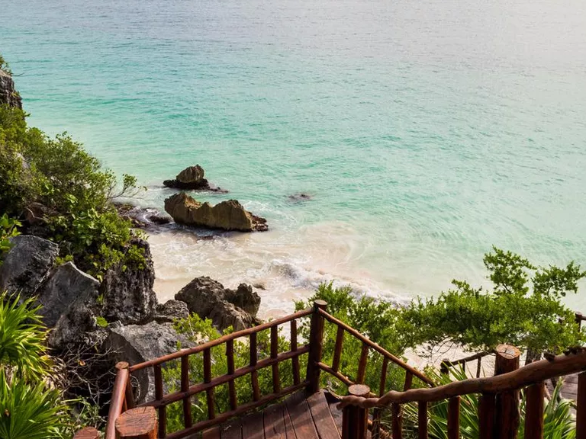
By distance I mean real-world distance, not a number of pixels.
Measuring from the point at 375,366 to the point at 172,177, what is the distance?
69.6 ft

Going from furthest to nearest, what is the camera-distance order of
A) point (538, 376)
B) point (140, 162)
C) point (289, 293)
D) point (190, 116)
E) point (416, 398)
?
point (190, 116), point (140, 162), point (289, 293), point (416, 398), point (538, 376)

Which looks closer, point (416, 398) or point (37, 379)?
point (416, 398)

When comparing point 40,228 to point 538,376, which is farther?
point 40,228

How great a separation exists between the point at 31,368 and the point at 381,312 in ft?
18.2

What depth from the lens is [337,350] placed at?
6001 millimetres

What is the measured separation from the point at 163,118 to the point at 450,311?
114ft

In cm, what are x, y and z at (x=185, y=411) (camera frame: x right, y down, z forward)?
(-110, 197, 544)

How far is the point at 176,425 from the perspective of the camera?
6407mm

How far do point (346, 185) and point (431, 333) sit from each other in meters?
19.2

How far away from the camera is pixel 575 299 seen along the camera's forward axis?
18.4 metres

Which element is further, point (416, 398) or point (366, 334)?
point (366, 334)

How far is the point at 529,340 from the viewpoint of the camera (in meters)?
9.43

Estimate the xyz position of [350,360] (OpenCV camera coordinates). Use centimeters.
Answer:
(85, 208, 779)

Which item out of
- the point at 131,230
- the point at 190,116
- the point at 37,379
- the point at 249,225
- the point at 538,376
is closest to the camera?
the point at 538,376

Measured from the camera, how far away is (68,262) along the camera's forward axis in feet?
29.6

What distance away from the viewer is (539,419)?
228cm

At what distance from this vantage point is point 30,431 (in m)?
5.09

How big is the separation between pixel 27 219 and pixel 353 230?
1512 cm

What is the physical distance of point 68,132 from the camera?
114ft

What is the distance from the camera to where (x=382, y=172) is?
104 feet

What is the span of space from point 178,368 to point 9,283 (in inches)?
135

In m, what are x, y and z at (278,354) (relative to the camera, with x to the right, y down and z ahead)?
(-0.17, 1.51, 5.90)
